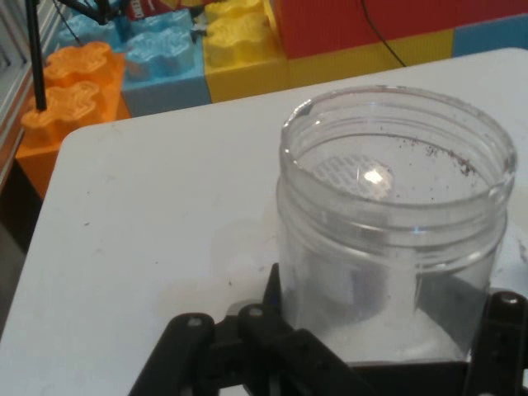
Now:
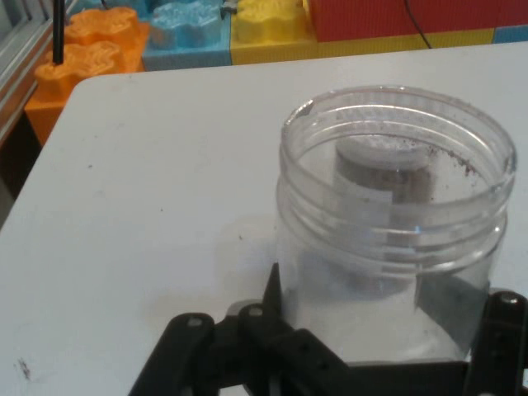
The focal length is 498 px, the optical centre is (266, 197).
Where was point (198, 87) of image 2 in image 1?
[177, 131]
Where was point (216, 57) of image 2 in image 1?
[192, 83]
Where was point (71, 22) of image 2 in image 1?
[49, 63]
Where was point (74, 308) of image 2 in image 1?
[89, 367]
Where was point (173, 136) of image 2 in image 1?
[159, 185]
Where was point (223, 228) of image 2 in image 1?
[213, 275]
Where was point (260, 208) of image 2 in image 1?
[244, 251]
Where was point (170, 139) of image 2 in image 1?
[157, 188]
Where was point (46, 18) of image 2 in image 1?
[24, 61]
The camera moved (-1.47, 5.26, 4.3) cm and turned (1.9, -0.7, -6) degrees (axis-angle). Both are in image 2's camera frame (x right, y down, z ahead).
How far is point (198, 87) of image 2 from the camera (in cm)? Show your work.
Same point in image 1: (177, 131)
Lens distortion: small
Without the rotation = (177, 131) rotated by (-1.9, 0.7, 6) degrees = (190, 139)
Shift in y = 139 - 87 = 52 px
Pixels from centre = 139 - 197 = -58 px
Depth = (focal length × move down - pixels from centre × move ahead) / shift = (498 × 5.26 - (-58) × 4.3) / 52 = (2619.48 - (-249.4)) / 52 = 2868.88 / 52 = 55.2 cm
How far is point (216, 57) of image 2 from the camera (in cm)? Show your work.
Same point in image 1: (192, 83)
Lens distortion: small
Without the rotation = (192, 83) rotated by (-1.9, 0.7, 6) degrees = (210, 94)
Shift in y = 94 - 57 = 37 px
Pixels from centre = 94 - 197 = -103 px
Depth = (focal length × move down - pixels from centre × move ahead) / shift = (498 × 5.26 - (-103) × 4.3) / 37 = (2619.48 - (-442.9)) / 37 = 3062.38 / 37 = 82.8 cm
